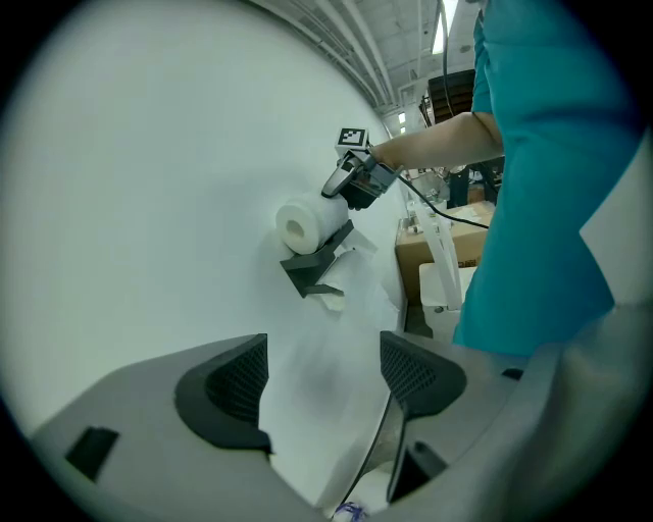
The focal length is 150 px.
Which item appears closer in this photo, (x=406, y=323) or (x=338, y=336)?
(x=338, y=336)

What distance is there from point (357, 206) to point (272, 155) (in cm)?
23.0

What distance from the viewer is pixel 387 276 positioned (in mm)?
832

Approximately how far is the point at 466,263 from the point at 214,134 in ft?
4.522

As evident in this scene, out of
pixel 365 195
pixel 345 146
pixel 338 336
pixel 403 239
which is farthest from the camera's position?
pixel 403 239

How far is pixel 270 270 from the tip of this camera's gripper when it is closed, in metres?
0.194

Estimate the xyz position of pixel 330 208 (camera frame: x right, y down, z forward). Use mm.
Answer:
(5, -90, 259)

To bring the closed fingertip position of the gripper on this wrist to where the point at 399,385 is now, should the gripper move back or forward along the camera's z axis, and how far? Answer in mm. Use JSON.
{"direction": "back", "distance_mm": 46}

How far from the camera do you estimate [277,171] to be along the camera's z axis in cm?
30.1

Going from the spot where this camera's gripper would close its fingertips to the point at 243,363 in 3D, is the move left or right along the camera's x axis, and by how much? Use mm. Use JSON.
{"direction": "left", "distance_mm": 45}

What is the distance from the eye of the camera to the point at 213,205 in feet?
0.638

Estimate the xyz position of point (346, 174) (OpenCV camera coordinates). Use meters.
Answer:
(0.036, -0.158, 0.263)

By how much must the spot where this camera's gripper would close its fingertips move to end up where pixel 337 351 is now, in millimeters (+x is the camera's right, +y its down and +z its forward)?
(19, 194, 270)

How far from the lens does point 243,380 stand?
54 millimetres

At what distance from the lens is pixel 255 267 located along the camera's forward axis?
24.3 centimetres

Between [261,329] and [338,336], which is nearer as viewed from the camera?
[261,329]

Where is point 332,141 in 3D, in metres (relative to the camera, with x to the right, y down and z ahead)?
(0.020, -0.485, 0.535)

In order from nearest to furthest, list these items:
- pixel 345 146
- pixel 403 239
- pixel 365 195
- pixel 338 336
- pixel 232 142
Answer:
pixel 232 142
pixel 345 146
pixel 365 195
pixel 338 336
pixel 403 239

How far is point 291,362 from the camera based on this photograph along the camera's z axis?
26.4cm

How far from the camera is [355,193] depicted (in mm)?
332

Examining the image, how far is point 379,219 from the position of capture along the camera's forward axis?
2.843ft

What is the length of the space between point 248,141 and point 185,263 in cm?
26.1

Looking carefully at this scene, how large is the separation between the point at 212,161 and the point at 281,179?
0.480 feet

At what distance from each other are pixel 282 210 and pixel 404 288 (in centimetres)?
122.8

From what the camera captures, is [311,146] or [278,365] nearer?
[278,365]

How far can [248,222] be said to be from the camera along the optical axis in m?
0.240

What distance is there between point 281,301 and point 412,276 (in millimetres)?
1127
